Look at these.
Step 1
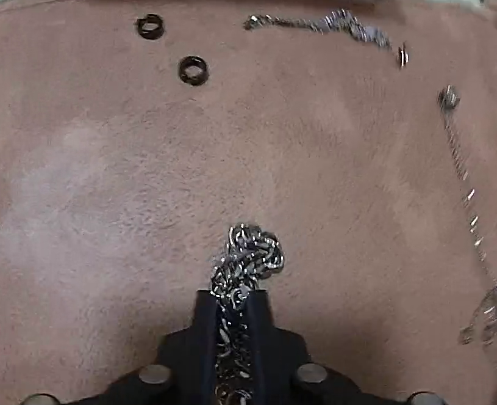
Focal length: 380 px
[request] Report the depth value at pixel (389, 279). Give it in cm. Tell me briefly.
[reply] Judging by eye, pixel (389, 279) is 15.1 centimetres from the camera.
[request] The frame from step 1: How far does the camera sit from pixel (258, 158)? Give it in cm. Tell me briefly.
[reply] Looking through the camera, pixel (258, 158) is about 15.3 centimetres away.
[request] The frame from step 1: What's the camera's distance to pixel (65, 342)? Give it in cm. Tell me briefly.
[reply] From the lens, pixel (65, 342) is about 11.6 centimetres away.
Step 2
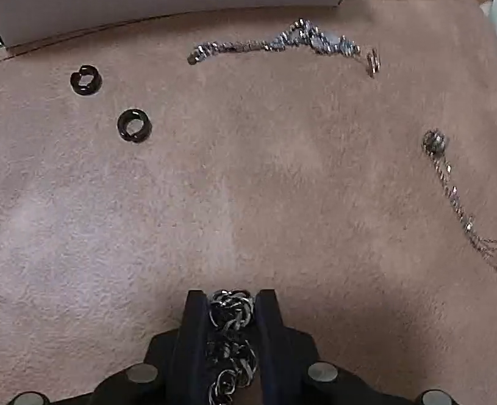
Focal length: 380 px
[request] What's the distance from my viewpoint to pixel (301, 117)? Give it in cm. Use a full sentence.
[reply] Seen from the camera, pixel (301, 117) lies at a depth of 15.8 centimetres.
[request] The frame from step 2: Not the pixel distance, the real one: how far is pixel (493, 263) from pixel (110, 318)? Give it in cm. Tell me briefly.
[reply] The straight-line distance between pixel (493, 263) and pixel (110, 318) is 17.5 centimetres.
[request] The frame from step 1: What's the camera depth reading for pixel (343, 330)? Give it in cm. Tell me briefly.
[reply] Pixel (343, 330) sits 14.0 centimetres from the camera.
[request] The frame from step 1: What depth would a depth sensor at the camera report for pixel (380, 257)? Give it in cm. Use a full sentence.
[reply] Relative to the camera, pixel (380, 257) sits at a depth of 15.3 centimetres.
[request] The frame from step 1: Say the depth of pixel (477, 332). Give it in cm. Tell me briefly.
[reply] The camera is separated from pixel (477, 332) by 15.4 centimetres.
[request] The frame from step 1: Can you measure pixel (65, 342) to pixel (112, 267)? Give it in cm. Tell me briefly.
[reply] As the crow flies, pixel (65, 342) to pixel (112, 267) is 3.3 centimetres.
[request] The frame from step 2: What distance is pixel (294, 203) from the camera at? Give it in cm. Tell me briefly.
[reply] From the lens, pixel (294, 203) is about 14.7 centimetres away.
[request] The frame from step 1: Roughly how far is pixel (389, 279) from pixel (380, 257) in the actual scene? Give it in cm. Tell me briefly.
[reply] Pixel (389, 279) and pixel (380, 257) are 1.0 centimetres apart.
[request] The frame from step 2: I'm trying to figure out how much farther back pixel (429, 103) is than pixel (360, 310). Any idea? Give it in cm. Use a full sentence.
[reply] From the viewpoint, pixel (429, 103) is farther than pixel (360, 310) by approximately 3.6 centimetres.
